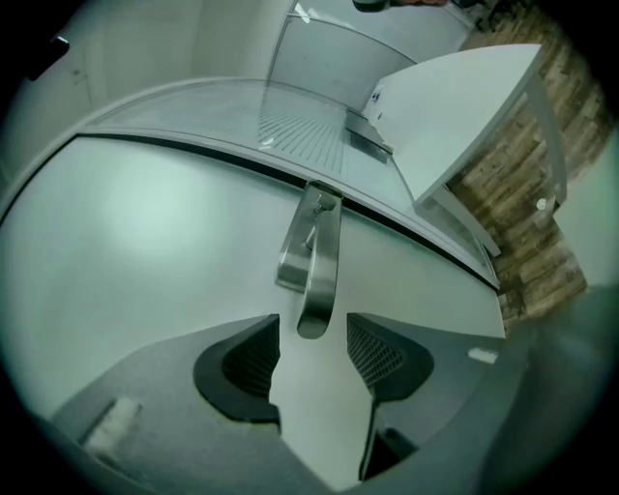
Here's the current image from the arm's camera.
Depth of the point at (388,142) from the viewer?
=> Roughly 57.7 centimetres.
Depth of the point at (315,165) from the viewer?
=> Roughly 26.4 centimetres.
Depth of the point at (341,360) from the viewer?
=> Roughly 13.2 centimetres.
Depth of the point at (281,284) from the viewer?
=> Roughly 16.0 centimetres.
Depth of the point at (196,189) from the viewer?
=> Roughly 18.0 centimetres.
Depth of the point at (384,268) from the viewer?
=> Roughly 22.9 centimetres.
